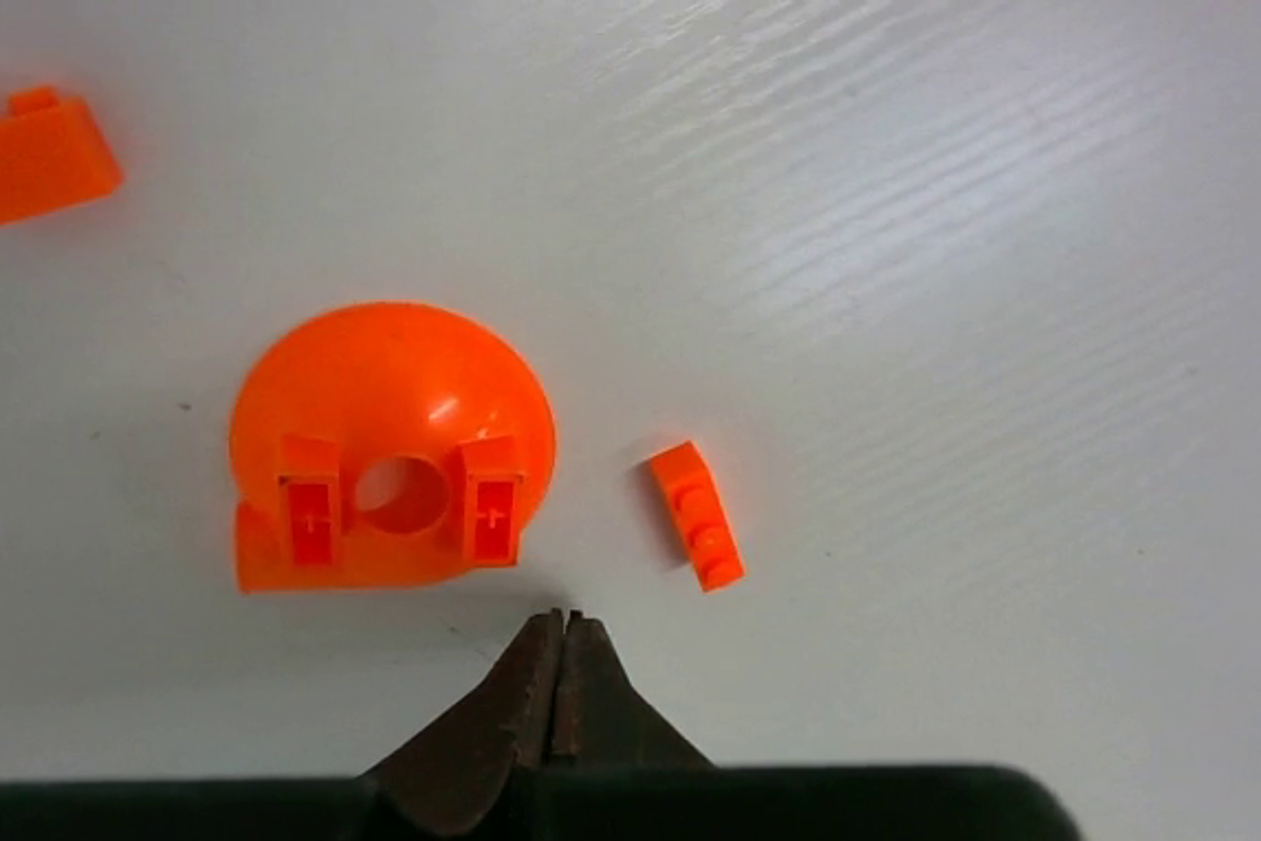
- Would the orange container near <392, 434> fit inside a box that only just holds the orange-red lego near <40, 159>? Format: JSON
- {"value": "no"}
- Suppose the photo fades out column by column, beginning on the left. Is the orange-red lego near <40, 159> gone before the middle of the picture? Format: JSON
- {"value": "yes"}
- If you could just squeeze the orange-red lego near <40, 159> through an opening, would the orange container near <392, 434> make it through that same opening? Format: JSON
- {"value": "no"}
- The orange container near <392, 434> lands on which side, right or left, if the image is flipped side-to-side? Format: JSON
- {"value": "right"}
